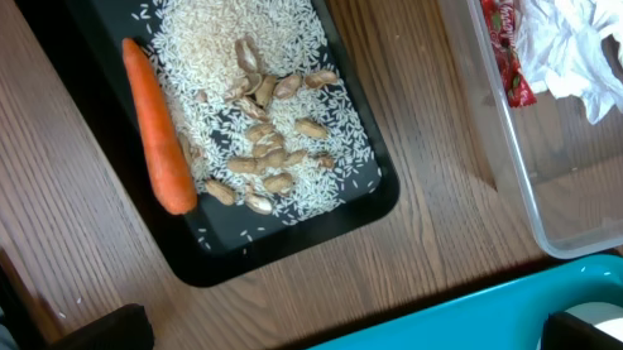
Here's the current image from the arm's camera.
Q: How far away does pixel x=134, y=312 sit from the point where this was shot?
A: about 3.6in
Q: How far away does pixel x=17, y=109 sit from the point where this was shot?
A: about 13.4in
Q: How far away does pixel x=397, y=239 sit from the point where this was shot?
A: about 13.8in
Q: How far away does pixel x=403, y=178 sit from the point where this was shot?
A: about 13.2in
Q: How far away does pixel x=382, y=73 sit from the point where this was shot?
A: about 12.5in
